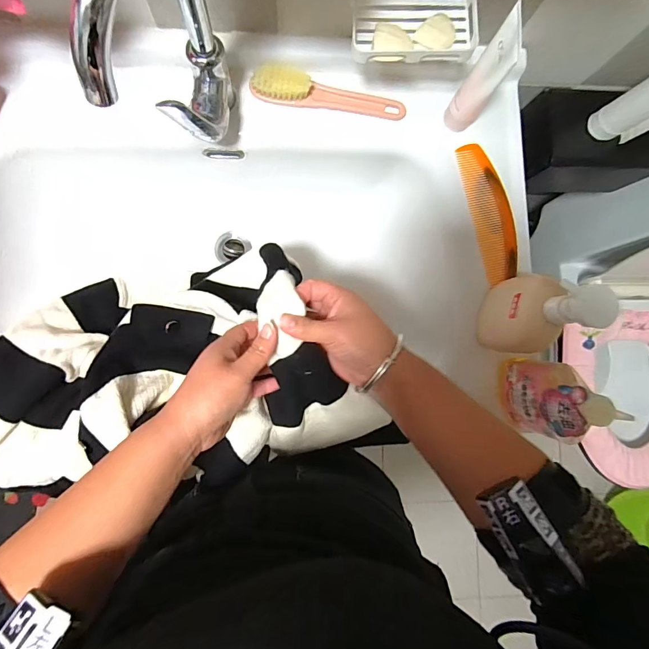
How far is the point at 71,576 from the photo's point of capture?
0.26 m

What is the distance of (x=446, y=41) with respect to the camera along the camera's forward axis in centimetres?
39.1

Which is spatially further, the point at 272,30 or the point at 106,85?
the point at 272,30

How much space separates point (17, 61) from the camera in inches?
17.55

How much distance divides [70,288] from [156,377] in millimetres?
231

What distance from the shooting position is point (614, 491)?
1.29 metres

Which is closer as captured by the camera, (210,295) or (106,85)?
(106,85)

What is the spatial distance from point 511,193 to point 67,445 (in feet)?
2.04

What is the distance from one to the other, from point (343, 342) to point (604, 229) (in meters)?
0.81

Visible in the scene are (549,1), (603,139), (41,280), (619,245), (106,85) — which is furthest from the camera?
(619,245)

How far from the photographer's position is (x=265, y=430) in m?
0.42

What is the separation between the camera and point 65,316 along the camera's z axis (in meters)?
0.51

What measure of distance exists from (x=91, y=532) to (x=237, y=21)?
540 millimetres

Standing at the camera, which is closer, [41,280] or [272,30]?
[272,30]

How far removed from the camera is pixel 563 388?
38.9 centimetres

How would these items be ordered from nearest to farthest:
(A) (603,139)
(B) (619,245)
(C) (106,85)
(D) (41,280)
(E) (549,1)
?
(C) (106,85)
(E) (549,1)
(D) (41,280)
(A) (603,139)
(B) (619,245)

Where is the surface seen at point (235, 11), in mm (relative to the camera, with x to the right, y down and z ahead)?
(-105, -370, 436)

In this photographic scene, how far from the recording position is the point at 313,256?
2.082 ft

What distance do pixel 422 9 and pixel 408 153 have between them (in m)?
0.17

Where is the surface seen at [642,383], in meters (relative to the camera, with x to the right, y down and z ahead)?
(0.826, 0.149, 1.041)

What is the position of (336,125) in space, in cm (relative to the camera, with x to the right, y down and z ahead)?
(1.7, -30.2, 57.2)

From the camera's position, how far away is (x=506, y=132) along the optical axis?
0.52 metres

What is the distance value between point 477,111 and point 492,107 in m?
0.10
